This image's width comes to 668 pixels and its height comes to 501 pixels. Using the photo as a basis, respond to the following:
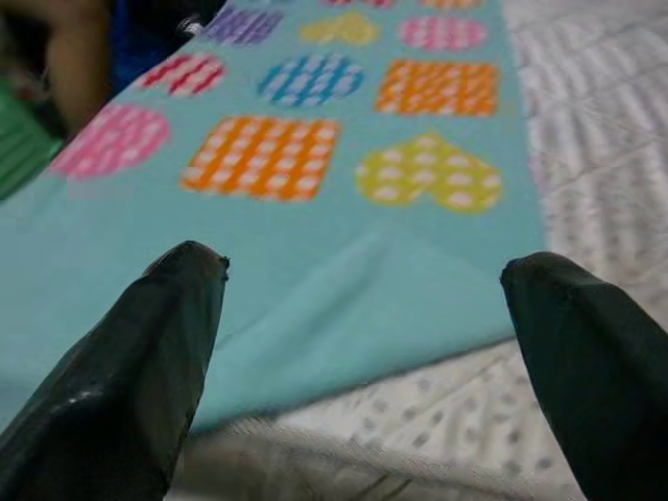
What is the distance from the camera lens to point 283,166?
403mm

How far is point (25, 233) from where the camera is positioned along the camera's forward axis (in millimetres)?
354

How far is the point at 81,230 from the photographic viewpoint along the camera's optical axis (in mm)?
353

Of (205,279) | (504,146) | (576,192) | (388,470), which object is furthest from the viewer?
(504,146)

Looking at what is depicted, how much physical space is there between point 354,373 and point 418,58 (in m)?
0.456

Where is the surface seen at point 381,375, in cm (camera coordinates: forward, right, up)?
(25.1, 2.8, -7.5)

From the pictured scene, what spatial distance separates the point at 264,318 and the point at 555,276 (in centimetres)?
21.9

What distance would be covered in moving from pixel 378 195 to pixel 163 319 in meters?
0.312

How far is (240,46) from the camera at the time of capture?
615 millimetres

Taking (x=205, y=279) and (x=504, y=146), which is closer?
(x=205, y=279)

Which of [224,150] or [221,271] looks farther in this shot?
[224,150]

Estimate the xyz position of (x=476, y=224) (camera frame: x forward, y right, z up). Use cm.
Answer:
(33.6, 11.2, 1.8)

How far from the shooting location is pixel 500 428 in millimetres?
231

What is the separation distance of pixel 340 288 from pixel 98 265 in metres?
0.186

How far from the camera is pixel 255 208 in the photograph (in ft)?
1.185

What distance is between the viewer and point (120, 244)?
33.9 cm

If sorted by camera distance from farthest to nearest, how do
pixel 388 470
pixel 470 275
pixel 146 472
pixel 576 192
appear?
pixel 576 192 > pixel 470 275 > pixel 388 470 > pixel 146 472

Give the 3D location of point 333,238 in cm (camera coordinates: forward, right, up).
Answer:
(33.2, 0.0, 0.7)

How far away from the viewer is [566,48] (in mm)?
564

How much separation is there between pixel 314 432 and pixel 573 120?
0.406 m

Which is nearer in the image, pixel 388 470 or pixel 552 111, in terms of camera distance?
pixel 388 470

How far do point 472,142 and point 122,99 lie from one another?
1.336 ft

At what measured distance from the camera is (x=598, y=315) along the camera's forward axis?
0.224 ft
